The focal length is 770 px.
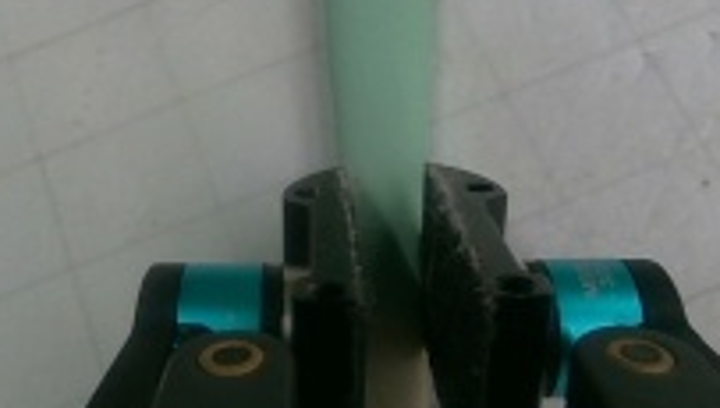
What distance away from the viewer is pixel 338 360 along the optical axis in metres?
0.07

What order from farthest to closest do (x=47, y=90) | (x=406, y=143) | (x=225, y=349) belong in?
(x=47, y=90)
(x=406, y=143)
(x=225, y=349)

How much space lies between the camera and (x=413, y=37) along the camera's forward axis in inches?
4.53

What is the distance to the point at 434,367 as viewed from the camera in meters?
0.09

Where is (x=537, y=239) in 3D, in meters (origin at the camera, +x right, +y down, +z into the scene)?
(0.026, 0.005, 0.116)

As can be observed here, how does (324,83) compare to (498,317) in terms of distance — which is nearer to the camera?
(498,317)

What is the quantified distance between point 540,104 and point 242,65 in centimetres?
4.8

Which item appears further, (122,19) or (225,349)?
(122,19)

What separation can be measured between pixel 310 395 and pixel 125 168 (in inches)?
2.45

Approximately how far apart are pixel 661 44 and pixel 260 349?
8.9cm

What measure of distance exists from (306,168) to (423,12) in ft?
0.10

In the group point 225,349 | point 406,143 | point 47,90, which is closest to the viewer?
point 225,349

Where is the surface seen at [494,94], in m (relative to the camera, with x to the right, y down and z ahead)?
(0.021, -0.017, 0.123)

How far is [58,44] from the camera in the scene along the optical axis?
0.13 metres

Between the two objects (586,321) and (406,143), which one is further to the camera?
(406,143)

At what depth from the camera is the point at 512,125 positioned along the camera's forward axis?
0.12 metres

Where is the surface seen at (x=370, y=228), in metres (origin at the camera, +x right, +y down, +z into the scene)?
(0.001, 0.003, 0.096)

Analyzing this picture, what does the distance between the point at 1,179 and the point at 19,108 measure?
0.50 inches

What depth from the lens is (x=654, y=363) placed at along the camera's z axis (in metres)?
0.07

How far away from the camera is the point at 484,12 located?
0.13 meters

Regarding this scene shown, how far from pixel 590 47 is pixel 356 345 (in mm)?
75

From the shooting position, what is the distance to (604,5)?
0.13 m

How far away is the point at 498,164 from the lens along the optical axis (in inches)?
4.71
